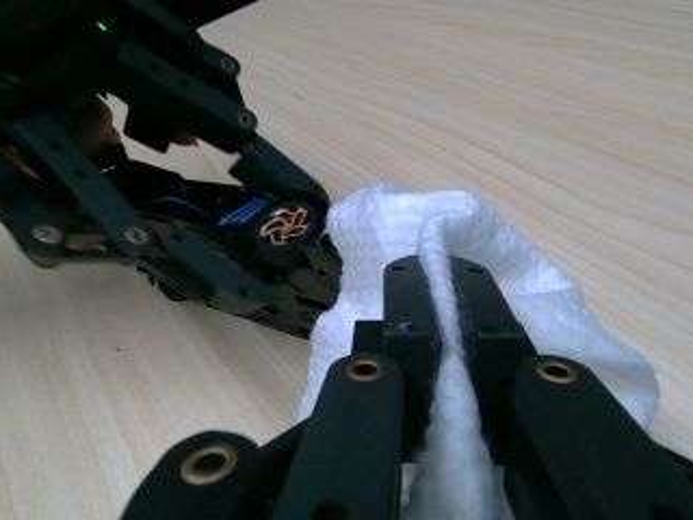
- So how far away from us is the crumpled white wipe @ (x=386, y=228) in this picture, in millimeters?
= 117
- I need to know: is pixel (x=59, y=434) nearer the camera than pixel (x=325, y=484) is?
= nope
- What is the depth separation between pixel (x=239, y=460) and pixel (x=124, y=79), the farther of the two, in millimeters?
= 109
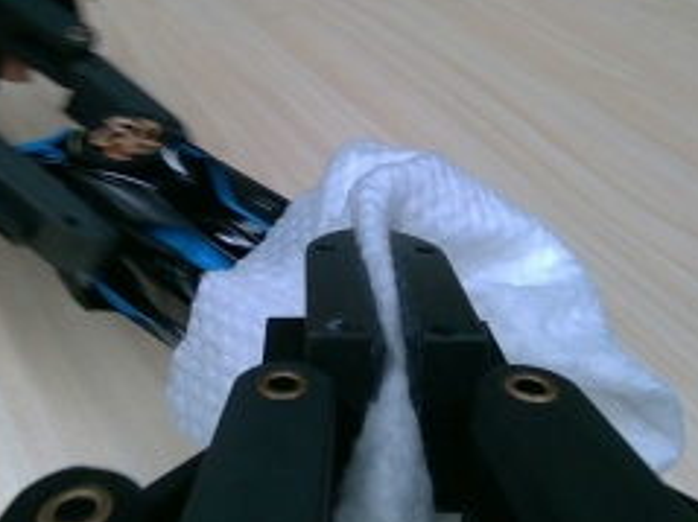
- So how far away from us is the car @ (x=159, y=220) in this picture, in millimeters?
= 158
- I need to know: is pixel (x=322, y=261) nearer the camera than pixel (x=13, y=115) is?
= yep
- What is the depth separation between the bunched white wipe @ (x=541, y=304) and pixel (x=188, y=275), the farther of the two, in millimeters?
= 53
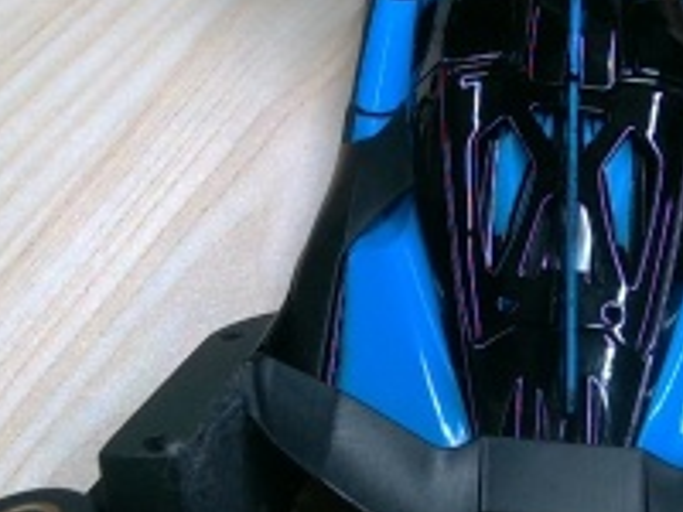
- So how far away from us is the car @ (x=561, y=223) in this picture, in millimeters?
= 79
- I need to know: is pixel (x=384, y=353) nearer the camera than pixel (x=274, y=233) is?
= yep
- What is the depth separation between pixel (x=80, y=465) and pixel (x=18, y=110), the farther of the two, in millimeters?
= 38
